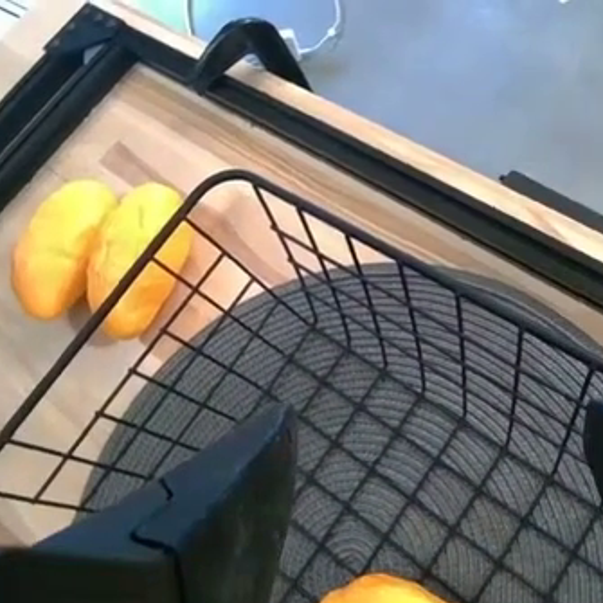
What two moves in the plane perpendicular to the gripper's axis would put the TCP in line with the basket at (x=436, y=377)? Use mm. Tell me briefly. Move 18 mm to the right and 97 mm down.
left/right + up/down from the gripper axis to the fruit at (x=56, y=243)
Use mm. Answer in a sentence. The gripper should go 252 mm to the left and 37 mm down.
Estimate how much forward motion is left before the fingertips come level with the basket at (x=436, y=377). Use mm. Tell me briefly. Still 222 mm.
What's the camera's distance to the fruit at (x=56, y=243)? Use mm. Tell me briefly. I'd estimate 420 mm.
